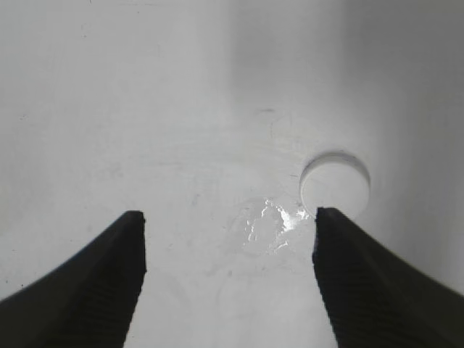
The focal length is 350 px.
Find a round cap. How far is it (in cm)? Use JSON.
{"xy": [335, 182], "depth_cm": 21.1}
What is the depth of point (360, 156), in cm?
20.5
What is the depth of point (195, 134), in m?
0.229
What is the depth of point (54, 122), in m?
0.257
